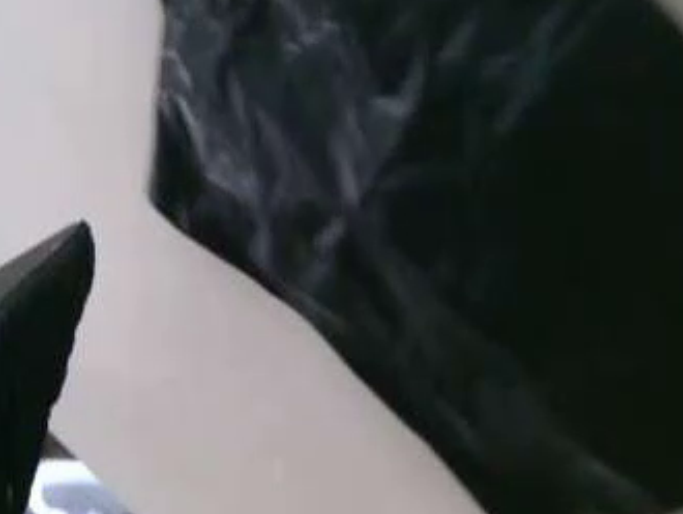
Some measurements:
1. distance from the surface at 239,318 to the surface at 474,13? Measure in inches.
12.8 in
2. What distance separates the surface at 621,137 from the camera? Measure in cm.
38.7 cm
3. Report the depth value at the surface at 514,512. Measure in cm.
55.6 cm
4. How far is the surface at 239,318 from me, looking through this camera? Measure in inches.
24.6 in
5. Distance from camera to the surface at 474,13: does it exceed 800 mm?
no
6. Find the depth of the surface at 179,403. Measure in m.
0.703 m
